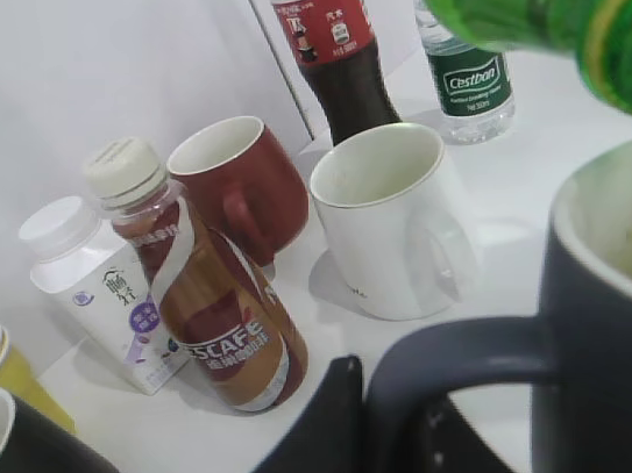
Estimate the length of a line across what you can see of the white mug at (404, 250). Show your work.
Physical size ~ 12.0 cm
Edges: (366, 130), (426, 316)
Size in the image = sqrt((426 - 366)**2 + (316 - 130)**2) = 195 px
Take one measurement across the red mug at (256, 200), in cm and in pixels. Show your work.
Physical size ~ 11.3 cm
Edges: (203, 129), (289, 243)
Size in the image = sqrt((289 - 203)**2 + (243 - 129)**2) = 143 px
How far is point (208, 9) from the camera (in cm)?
47.8
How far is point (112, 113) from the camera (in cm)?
43.2
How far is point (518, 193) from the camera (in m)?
0.40
